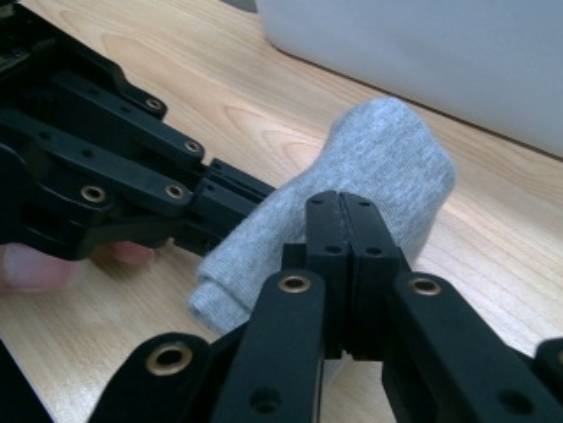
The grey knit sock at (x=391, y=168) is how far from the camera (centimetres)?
9.3
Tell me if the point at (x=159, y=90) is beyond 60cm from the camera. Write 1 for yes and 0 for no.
0
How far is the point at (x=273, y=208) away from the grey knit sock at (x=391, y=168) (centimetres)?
3.1
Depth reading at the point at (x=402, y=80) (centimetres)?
19.0
